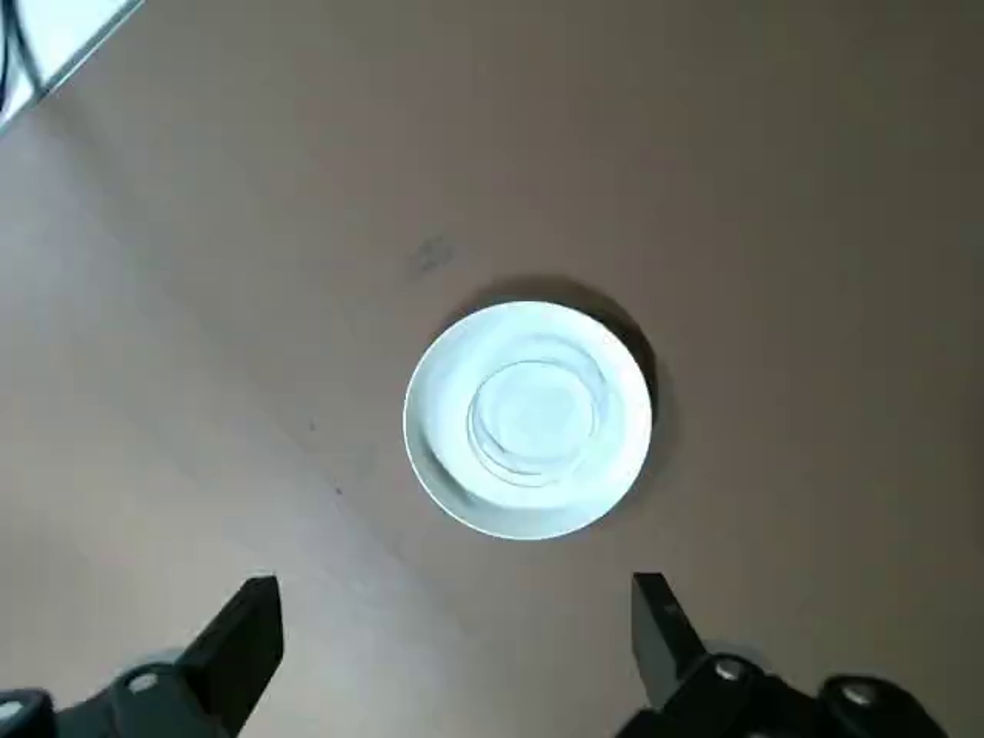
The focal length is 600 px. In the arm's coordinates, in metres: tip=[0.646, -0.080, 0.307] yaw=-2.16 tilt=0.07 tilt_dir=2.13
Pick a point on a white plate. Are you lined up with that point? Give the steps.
White plate: pixel (528, 414)
Going straight down, the gripper lands at: (495, 373)
Offset right in the image ≈ 0.025 m
Offset up in the image ≈ -0.032 m
Image right, in the arm's axes = (cos(yaw), sin(yaw)) = (cos(-2.16), sin(-2.16)) = (-0.556, -0.831)
Image up, in the arm's axes = (-sin(yaw), cos(yaw)) = (0.831, -0.556)
Move = offset right × image right + offset up × image up = 0.025 × (-0.556, -0.831) + (-0.032) × (0.831, -0.556) = (-0.040, -0.003) m
Goal = tip + move = (0.646, -0.080) + (-0.040, -0.003) = (0.606, -0.083) m
Length of the move = √((-0.040)² + (-0.003)²) = 0.040 m
Lined up (within 0.02 m)? 0.040 ≥ 0.02, so no
